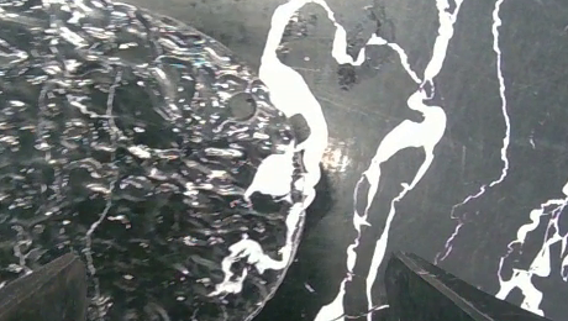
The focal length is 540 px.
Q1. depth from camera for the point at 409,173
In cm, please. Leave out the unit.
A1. 18.3

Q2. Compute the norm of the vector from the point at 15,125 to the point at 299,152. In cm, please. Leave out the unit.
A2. 8.5

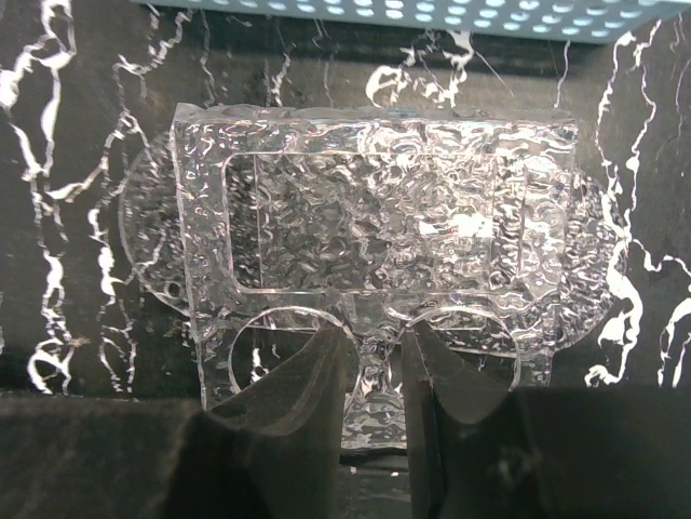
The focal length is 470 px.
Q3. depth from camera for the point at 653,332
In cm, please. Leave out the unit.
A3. 26.3

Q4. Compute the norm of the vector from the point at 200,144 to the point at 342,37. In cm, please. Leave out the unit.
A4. 17.1

